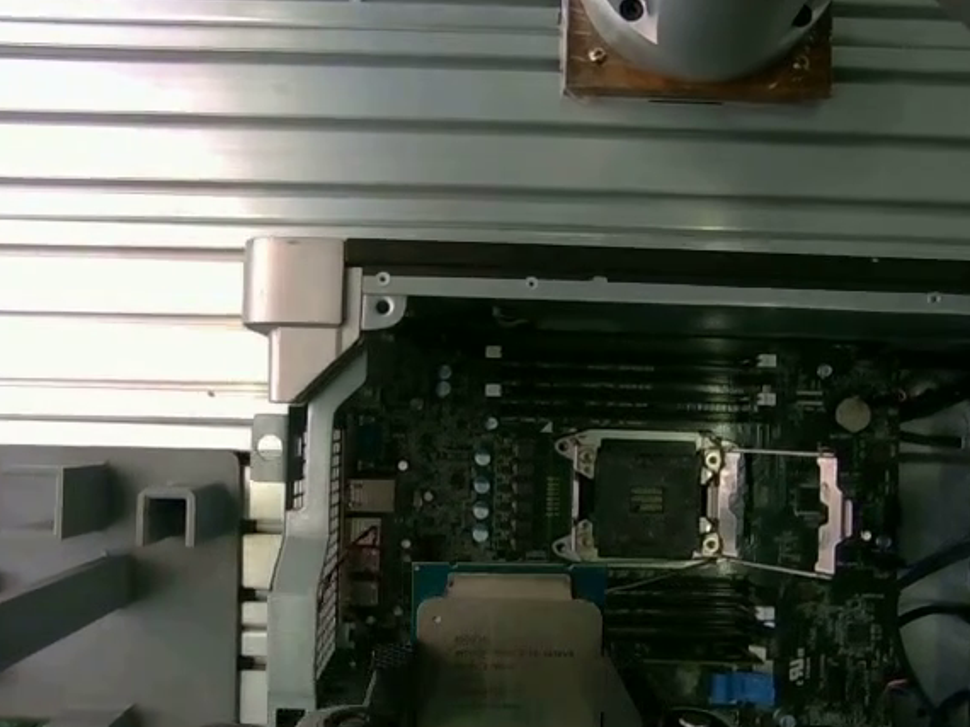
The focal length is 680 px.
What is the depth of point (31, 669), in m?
0.39
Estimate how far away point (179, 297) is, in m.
0.40
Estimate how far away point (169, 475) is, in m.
0.39
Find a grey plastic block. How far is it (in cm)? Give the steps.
Position in the image: (80, 491)
Opposite edges: (58, 464), (59, 538)
Size in the image = √((59 - 58)² + (538 - 464)²) = 74 px
Real size ≈ 3.8 cm
Distance = focal length × real size / size in the image = 680 × 3.8 / 74 = 34.9 cm
